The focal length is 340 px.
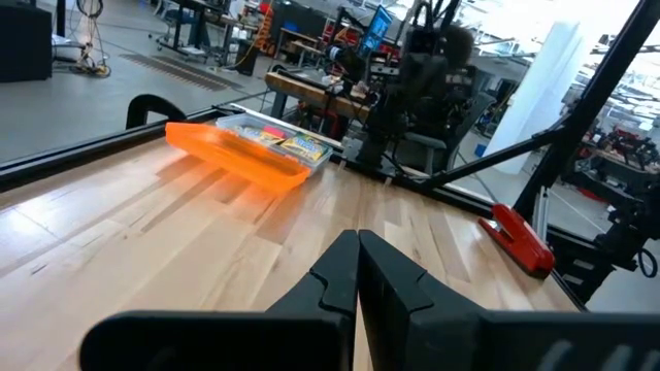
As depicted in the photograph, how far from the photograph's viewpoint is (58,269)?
0.919ft

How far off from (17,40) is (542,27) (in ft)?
19.58

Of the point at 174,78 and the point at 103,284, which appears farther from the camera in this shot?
the point at 174,78

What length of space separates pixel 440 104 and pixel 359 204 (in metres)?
0.23

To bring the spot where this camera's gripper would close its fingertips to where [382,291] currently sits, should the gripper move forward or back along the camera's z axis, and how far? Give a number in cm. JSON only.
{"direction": "back", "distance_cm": 3.4}

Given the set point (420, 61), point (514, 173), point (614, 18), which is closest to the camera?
point (420, 61)

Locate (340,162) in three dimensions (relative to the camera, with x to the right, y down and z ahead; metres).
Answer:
(0.020, -0.059, 0.764)

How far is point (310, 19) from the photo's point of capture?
5.03 m

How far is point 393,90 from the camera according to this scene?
64.5 centimetres

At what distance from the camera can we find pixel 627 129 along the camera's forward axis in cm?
453.1

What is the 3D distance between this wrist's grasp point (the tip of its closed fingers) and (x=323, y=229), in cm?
37.9

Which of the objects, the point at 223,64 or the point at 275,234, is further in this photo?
the point at 223,64

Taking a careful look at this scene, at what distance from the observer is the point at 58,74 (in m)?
3.28

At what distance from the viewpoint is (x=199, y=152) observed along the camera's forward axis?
522mm

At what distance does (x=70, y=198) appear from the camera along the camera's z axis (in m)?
0.36

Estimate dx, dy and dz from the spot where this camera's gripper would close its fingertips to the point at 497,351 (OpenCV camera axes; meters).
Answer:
(0.008, -0.002, -0.074)

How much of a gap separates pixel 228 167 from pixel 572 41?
17.946 feet

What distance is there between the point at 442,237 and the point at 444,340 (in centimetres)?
58.2

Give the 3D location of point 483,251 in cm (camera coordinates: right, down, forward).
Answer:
(27.1, 11.4, 59.7)

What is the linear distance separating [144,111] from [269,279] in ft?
1.50

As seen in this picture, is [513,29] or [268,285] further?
[513,29]

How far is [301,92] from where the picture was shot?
1801mm

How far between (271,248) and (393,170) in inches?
17.70

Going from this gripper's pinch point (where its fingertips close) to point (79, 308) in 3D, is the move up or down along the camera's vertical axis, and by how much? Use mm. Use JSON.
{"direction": "down", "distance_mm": 74}

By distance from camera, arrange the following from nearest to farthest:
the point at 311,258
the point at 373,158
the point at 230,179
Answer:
1. the point at 311,258
2. the point at 230,179
3. the point at 373,158

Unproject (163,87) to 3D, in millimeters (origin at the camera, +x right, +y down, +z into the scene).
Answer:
(-2054, -1234, 4042)

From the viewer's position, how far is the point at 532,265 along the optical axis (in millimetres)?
567
